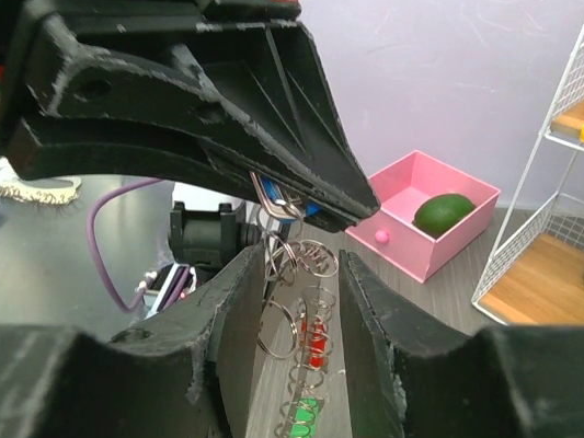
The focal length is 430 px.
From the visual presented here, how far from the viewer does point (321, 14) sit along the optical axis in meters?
0.619

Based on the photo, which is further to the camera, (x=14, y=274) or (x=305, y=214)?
(x=14, y=274)

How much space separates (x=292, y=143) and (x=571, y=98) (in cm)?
36.4

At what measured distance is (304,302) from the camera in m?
0.543

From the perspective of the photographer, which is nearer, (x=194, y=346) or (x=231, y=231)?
(x=194, y=346)

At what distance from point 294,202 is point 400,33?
1.803 ft

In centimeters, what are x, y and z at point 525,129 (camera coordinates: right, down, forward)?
(37.2, -14.2, 66.2)

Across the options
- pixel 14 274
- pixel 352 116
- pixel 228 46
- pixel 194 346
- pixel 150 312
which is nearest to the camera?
pixel 194 346

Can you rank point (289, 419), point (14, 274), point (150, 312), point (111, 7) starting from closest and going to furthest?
point (111, 7)
point (289, 419)
point (150, 312)
point (14, 274)

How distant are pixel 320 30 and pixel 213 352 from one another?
0.641 meters

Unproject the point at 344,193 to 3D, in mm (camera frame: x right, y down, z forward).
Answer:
(20, -10, 161)

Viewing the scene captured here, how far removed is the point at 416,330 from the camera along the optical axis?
7.8 cm

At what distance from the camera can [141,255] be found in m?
0.600

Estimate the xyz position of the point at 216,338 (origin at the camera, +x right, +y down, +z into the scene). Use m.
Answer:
(-0.013, 0.021, 0.075)

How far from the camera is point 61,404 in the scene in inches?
1.36

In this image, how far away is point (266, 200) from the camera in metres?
0.155

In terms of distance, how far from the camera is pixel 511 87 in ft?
2.059

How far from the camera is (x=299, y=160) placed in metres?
0.151

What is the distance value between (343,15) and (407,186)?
0.285 metres

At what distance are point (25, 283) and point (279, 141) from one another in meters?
0.543

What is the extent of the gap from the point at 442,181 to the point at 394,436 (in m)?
0.636

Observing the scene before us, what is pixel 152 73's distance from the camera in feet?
0.348

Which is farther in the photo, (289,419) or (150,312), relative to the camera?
(150,312)
